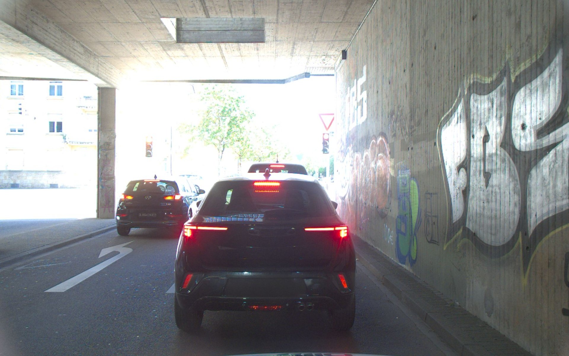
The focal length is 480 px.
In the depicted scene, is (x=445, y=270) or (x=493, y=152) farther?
(x=445, y=270)

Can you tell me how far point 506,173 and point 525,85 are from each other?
2.62 ft

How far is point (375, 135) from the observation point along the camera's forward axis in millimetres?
10048

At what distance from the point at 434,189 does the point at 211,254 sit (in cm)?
346

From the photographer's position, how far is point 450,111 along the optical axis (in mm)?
5940

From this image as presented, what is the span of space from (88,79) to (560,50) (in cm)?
1308

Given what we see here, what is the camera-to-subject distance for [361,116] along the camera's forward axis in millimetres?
11435

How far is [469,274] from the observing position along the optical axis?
532cm

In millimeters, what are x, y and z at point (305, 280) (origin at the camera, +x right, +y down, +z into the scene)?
(155, 917, 4384)

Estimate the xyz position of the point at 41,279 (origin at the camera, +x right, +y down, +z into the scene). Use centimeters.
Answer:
(-358, 144, 692)

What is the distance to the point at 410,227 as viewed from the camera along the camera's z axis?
7467 mm

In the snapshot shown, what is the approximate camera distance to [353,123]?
1274cm

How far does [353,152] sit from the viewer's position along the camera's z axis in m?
12.7

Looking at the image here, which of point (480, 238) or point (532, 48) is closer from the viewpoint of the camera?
point (532, 48)

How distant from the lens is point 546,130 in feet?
12.7

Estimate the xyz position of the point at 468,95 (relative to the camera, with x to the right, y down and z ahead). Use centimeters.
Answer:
(203, -86, 541)

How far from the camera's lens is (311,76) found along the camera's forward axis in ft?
55.2

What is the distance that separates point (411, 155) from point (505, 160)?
9.69 ft

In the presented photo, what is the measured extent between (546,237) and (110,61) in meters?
13.4

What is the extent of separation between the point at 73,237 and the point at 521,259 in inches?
380

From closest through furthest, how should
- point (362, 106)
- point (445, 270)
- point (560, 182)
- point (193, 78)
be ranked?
1. point (560, 182)
2. point (445, 270)
3. point (362, 106)
4. point (193, 78)

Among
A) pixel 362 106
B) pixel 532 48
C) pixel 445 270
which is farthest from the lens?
pixel 362 106

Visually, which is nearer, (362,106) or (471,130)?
(471,130)
